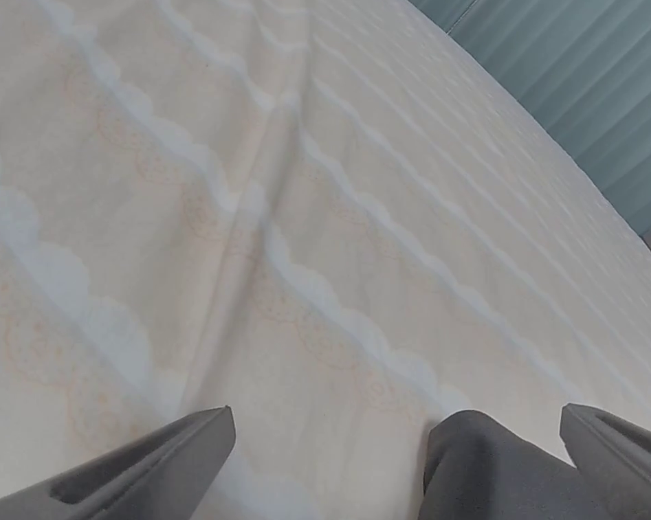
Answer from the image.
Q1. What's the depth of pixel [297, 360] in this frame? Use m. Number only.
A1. 0.128

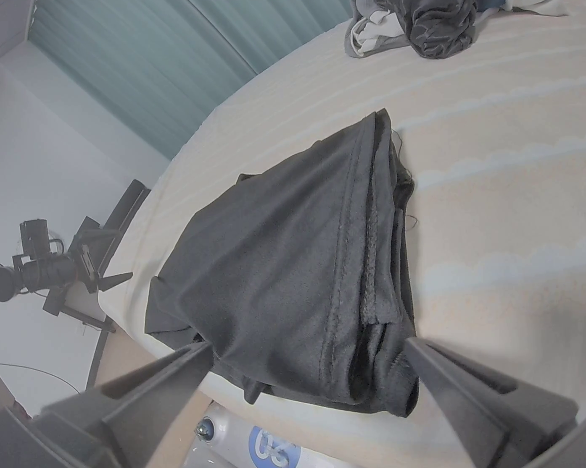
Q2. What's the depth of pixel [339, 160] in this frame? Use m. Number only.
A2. 0.150

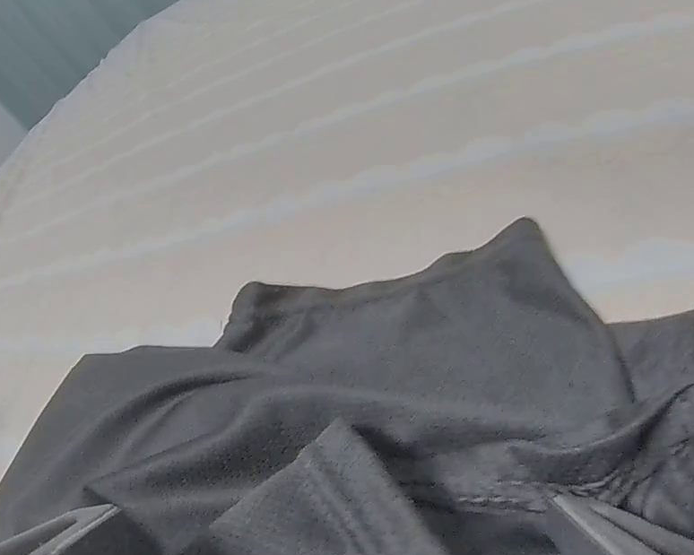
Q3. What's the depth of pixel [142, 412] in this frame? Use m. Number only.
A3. 0.168

